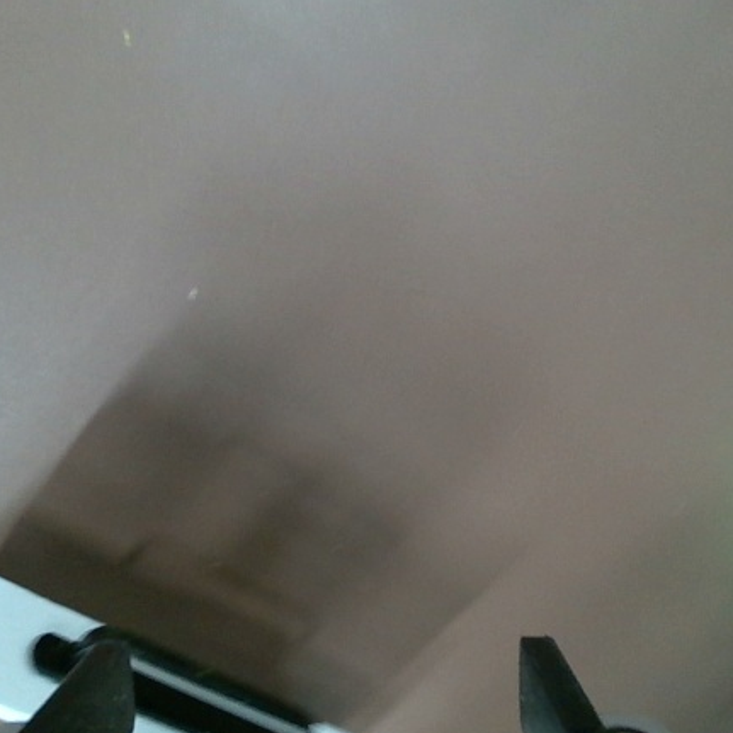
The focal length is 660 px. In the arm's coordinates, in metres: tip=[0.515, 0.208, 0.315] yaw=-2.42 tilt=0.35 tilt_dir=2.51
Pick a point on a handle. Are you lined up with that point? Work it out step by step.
Handle: pixel (187, 696)
Going straight down, the gripper lands at: (312, 290)
Gap right in the image ≈ -0.089 m
Gap up in the image ≈ -0.219 m
Image right, in the arm's axes = (cos(yaw), sin(yaw)) = (cos(-2.42), sin(-2.42)) = (-0.751, -0.661)
Image up, in the arm's axes = (-sin(yaw), cos(yaw)) = (0.661, -0.751)
Move = gap right × image right + gap up × image up = -0.089 × (-0.751, -0.661) + (-0.219) × (0.661, -0.751) = (-0.078, 0.223) m
New position = tip + move = (0.515, 0.208) + (-0.078, 0.223) = (0.437, 0.431) m
Distance to move = √((-0.078)² + 0.223²) = 0.236 m
Lined up (within 0.02 m)? 0.236 ≥ 0.02, so no
